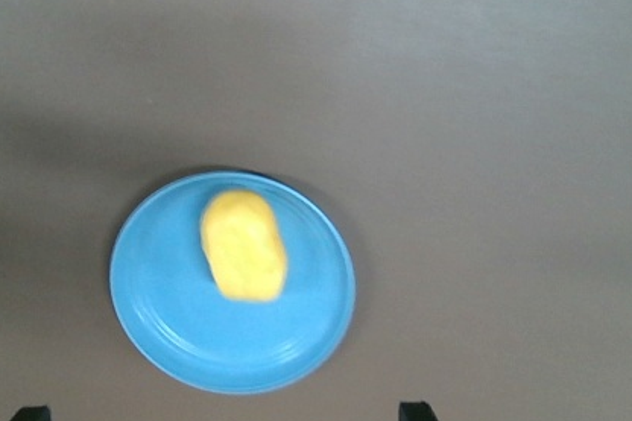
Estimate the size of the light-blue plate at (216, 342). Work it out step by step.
Actual size ≈ 19.8 cm
Edges: (111, 282), (354, 282)
Size in pixels = 354 - 111 = 243 px
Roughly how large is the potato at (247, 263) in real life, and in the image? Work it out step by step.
Actual size ≈ 8.7 cm
Edges: (227, 192), (259, 302)
Size in pixels = √((259 - 227)² + (302 - 192)²) = 115 px
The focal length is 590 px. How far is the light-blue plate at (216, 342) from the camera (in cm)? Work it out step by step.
Depth = focal length · actual size / size in pixels = 590 · 19.8 / 243 = 48.1 cm
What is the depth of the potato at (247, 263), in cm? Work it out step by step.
Depth = focal length · actual size / size in pixels = 590 · 8.7 / 115 = 44.6 cm
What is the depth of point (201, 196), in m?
0.467
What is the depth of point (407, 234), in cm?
47.5
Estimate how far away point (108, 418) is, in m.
0.554
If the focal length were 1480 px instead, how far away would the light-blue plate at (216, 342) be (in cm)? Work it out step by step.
Depth = focal length · actual size / size in pixels = 1480 · 19.8 / 243 = 120.6 cm
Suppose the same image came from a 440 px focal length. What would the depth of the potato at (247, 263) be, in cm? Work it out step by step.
Depth = focal length · actual size / size in pixels = 440 · 8.7 / 115 = 33.3 cm
